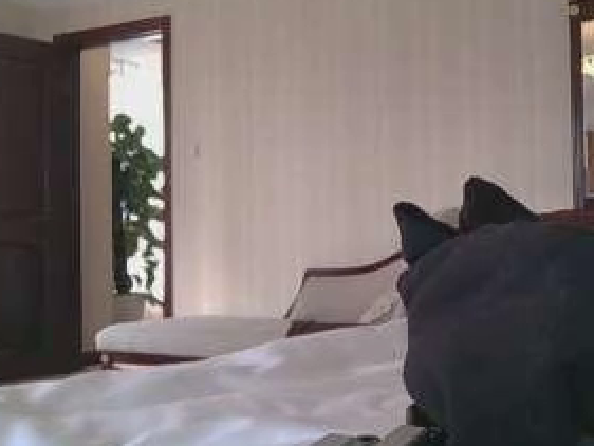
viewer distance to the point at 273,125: 177.0 inches.
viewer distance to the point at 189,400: 28.7 inches.
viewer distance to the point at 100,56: 217.9 inches.
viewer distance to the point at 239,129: 182.0 inches.
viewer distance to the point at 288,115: 175.0 inches.
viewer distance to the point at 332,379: 34.1 inches.
